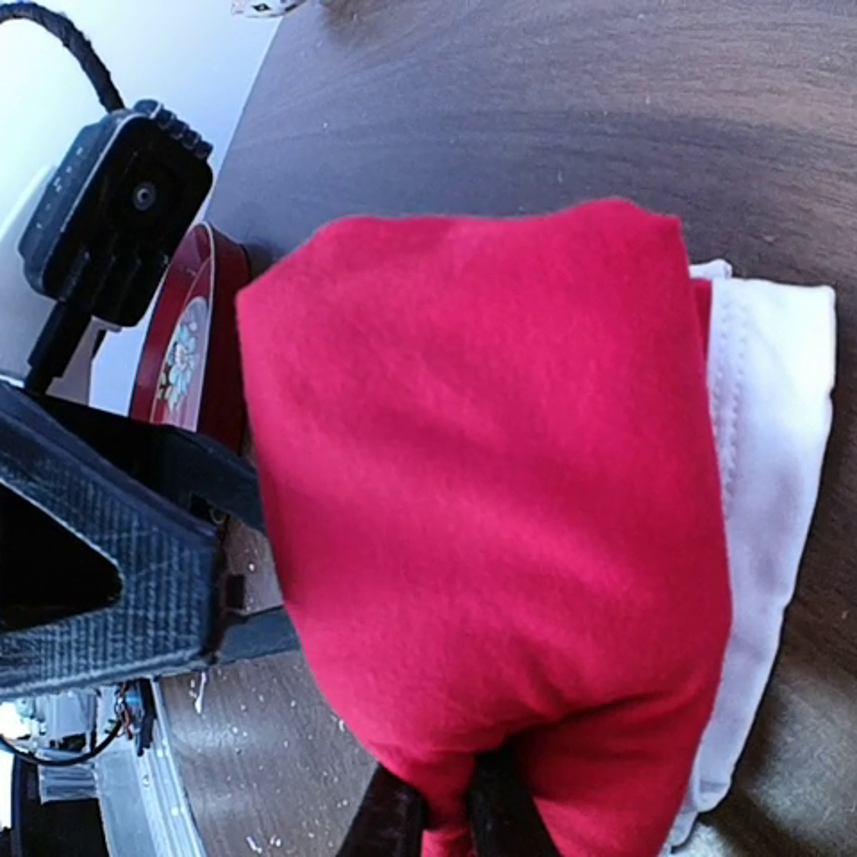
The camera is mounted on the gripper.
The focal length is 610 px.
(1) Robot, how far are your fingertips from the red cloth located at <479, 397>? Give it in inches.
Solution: 2.4 in
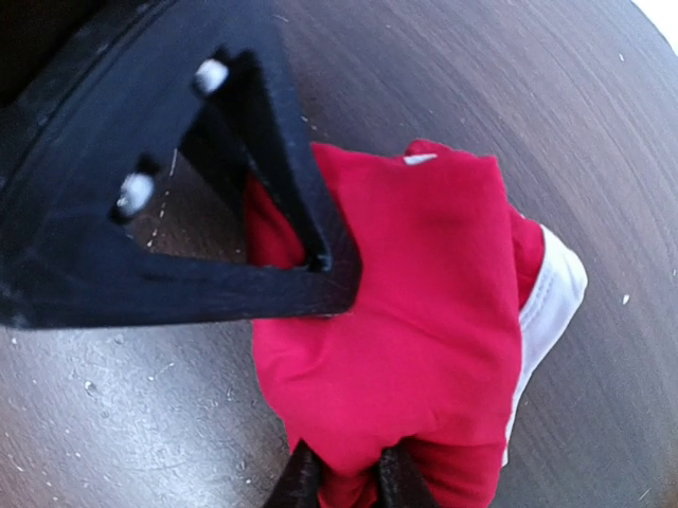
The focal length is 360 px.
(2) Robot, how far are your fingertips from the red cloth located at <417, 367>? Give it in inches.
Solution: 1.4 in
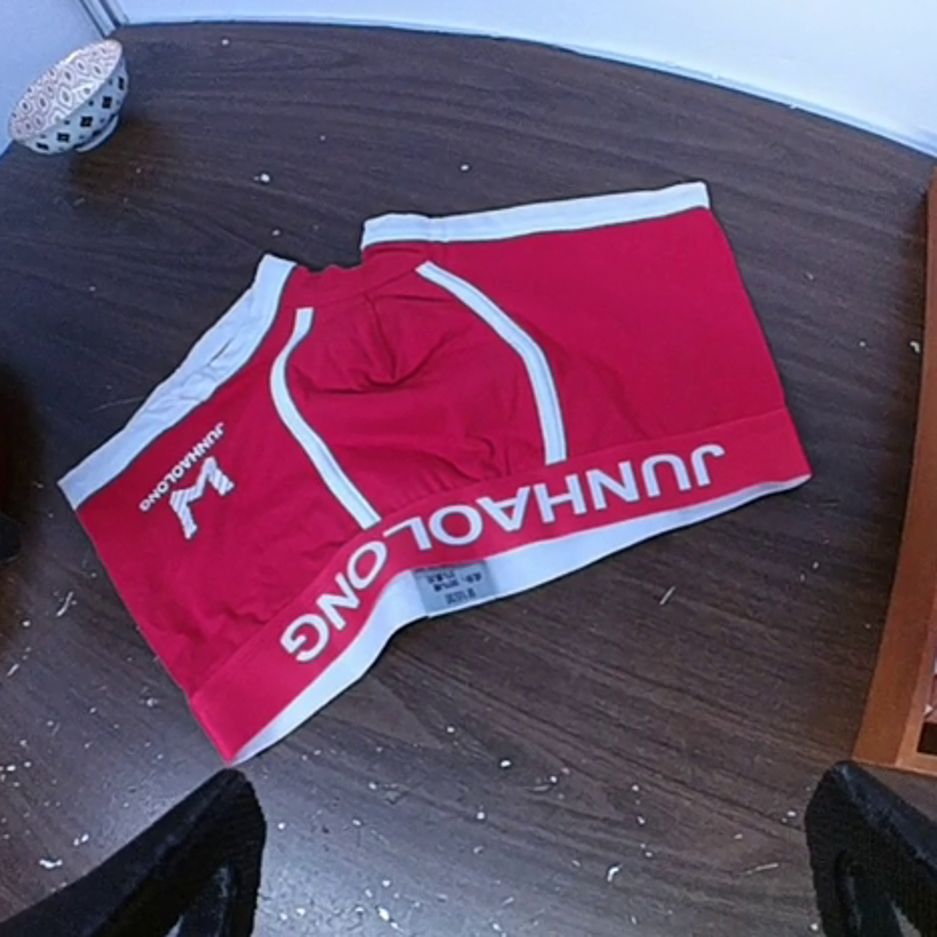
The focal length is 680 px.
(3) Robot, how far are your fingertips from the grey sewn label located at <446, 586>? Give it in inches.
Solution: 8.0 in
